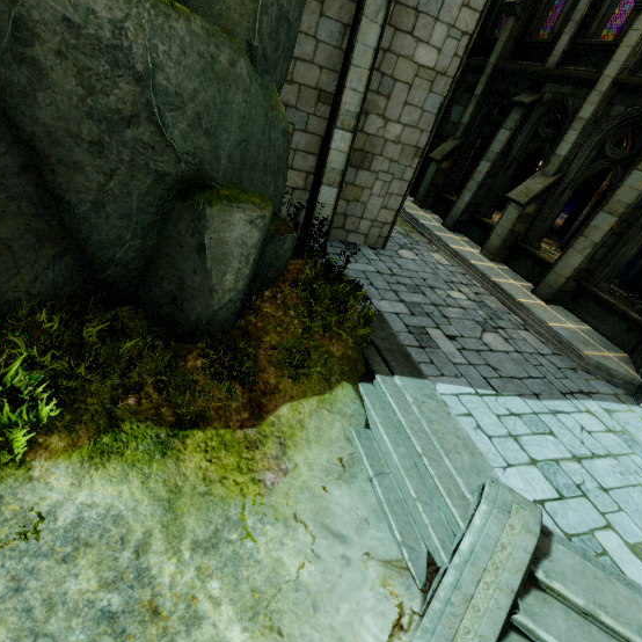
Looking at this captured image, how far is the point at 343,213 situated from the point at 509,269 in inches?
244

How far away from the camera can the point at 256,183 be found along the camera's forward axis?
6169mm

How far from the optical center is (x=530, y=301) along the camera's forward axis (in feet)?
35.1

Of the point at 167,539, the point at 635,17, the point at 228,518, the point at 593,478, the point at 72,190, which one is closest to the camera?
the point at 167,539

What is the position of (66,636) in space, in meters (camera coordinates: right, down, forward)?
(-2.12, 2.62, 2.93)

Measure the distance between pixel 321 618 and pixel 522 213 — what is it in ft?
40.1

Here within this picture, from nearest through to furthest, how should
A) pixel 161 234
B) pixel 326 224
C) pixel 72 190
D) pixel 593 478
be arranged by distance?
pixel 72 190 → pixel 161 234 → pixel 593 478 → pixel 326 224

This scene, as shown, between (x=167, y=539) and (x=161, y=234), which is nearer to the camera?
(x=167, y=539)

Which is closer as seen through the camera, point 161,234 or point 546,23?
point 161,234

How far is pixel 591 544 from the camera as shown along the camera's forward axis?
473 cm

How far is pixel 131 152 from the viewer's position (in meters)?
4.40

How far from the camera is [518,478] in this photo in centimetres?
529

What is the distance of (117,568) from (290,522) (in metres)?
1.88

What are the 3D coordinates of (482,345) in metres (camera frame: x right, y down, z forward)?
(3.51, 0.55, 8.27)

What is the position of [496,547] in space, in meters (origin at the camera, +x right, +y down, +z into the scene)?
(1.88, 2.45, 4.04)

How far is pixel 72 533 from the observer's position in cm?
338

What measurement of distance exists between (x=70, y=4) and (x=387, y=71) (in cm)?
717

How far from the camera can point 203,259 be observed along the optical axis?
5016mm

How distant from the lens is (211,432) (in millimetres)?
4834

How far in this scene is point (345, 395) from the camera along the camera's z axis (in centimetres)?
608

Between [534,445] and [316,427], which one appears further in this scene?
[534,445]

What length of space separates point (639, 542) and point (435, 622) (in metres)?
3.25

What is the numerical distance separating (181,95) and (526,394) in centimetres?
738
